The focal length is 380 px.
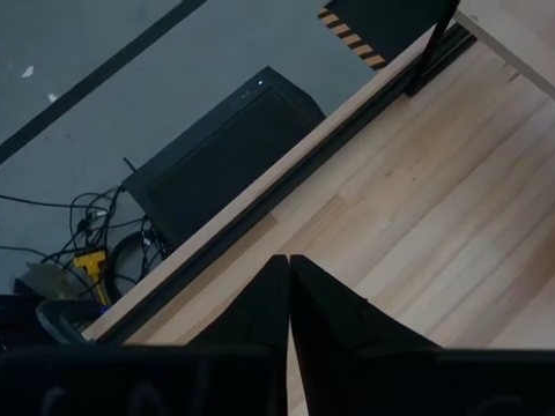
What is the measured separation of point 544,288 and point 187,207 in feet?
2.103

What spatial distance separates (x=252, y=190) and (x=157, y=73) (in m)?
1.235

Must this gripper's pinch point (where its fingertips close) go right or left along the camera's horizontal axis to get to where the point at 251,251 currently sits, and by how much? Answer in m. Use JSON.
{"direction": "left", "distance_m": 0.036}

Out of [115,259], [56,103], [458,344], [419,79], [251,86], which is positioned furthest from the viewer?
[56,103]

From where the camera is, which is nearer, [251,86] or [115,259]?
[251,86]

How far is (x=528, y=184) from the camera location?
467mm

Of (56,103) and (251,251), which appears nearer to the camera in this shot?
(251,251)

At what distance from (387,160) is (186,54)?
127.8cm

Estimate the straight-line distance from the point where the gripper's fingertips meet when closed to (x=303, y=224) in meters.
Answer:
0.348

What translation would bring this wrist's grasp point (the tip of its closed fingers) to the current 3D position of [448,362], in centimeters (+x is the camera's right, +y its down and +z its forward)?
(1.2, -0.6, -7.4)

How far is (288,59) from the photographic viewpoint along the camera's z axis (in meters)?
1.489

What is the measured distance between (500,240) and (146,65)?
145.5 cm

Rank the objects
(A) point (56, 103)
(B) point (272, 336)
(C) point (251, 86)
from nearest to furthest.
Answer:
(B) point (272, 336), (C) point (251, 86), (A) point (56, 103)

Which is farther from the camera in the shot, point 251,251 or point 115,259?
point 115,259

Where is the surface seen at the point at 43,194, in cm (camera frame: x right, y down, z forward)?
(-88.3, -5.0, 136.0)

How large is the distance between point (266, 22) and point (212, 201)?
1.036 meters

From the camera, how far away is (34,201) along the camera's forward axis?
4.440 ft

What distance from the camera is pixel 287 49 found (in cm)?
150.2

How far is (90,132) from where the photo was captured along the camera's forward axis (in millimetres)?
1425

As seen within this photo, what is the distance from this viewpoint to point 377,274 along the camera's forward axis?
44.0cm

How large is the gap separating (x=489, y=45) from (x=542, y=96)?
0.664 ft

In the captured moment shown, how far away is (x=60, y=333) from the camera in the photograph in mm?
378

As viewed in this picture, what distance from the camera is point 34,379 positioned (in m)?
0.034

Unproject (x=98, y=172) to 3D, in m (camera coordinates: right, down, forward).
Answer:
(-0.676, -0.133, 1.379)

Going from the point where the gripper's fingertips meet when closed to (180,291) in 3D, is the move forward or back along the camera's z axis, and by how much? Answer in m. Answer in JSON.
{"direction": "forward", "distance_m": 0.327}

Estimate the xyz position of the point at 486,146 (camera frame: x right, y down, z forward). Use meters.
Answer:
(0.260, -0.077, 0.481)

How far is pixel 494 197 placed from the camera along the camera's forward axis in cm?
46.3
